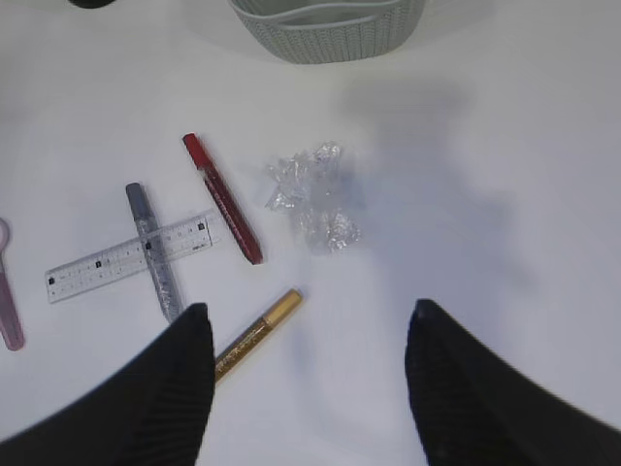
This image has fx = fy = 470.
- side shift to align with the gold glue pen located at (x=289, y=301): left 0.4 inches
- Up/down to aim the gripper at the basket located at (x=303, y=31) (camera frame): up
- the gold glue pen located at (x=289, y=301) z-depth: 14.6 inches
- forward TCP travel left to the basket located at (x=303, y=31): 10.6 inches
